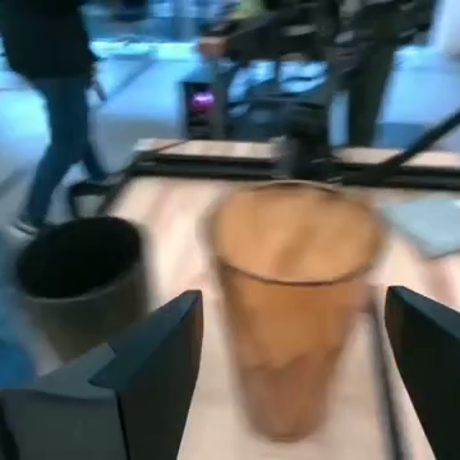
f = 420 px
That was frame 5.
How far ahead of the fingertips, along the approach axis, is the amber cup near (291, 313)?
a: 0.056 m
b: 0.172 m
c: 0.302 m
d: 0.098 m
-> d: 0.098 m
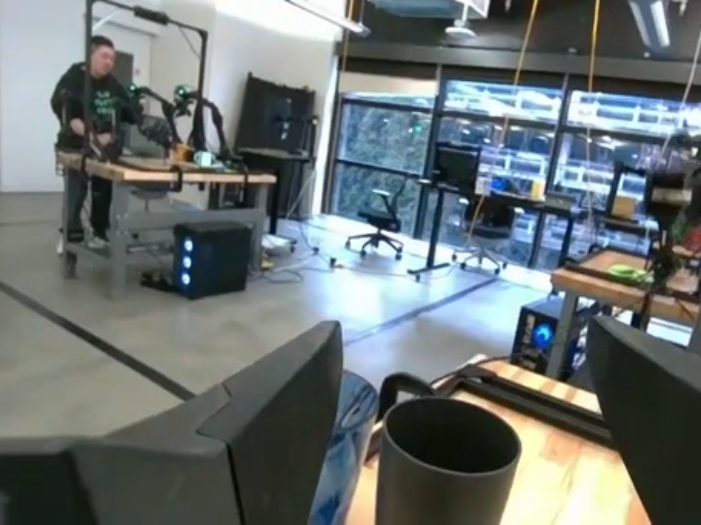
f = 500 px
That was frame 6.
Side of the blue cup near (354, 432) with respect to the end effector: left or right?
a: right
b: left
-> b: left
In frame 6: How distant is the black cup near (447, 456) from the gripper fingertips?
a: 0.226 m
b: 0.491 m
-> a: 0.226 m
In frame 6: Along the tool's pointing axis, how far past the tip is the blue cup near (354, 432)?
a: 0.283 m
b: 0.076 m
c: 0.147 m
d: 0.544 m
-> c: 0.147 m
